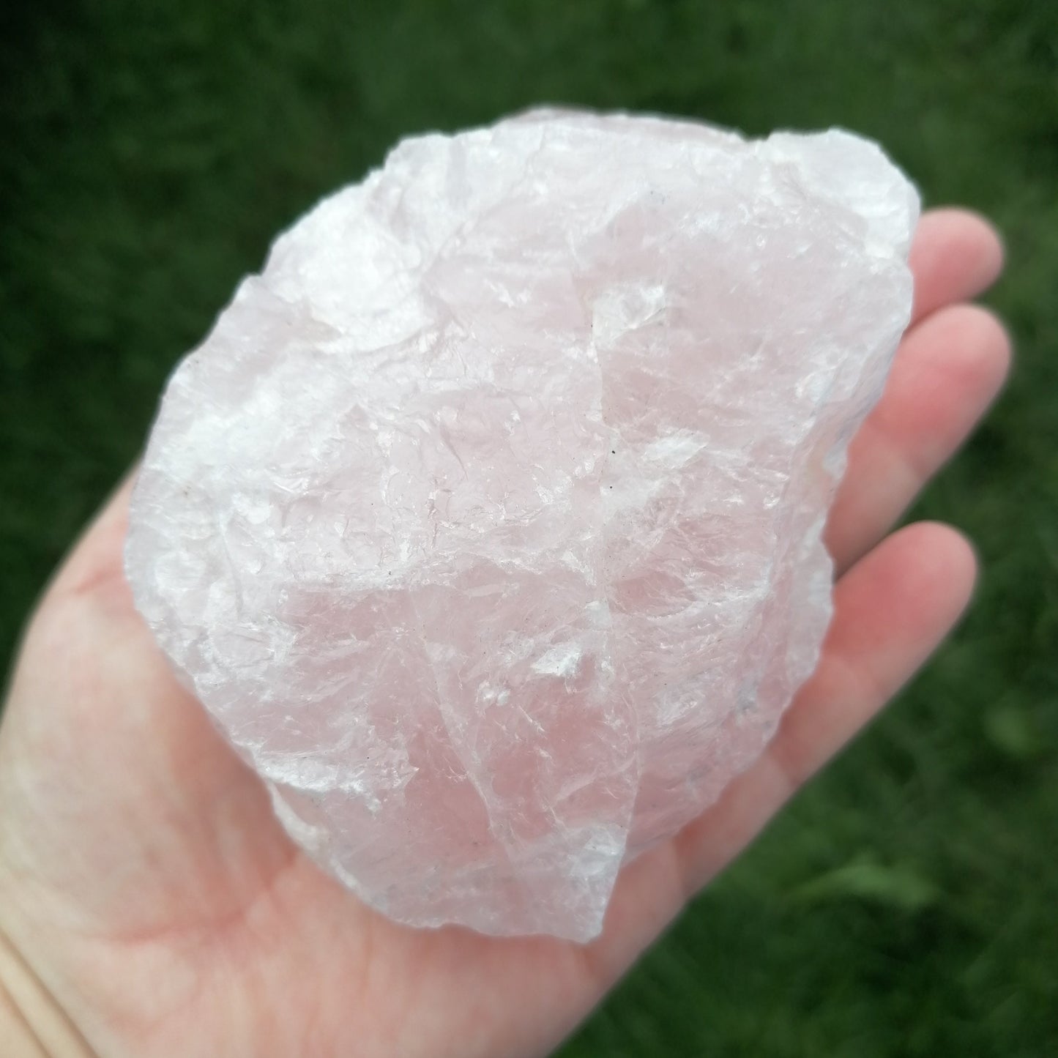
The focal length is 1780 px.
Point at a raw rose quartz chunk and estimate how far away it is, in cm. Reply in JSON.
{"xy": [526, 492], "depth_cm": 21.2}
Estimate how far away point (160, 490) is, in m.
0.223
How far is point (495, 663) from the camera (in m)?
0.212
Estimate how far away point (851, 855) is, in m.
0.305
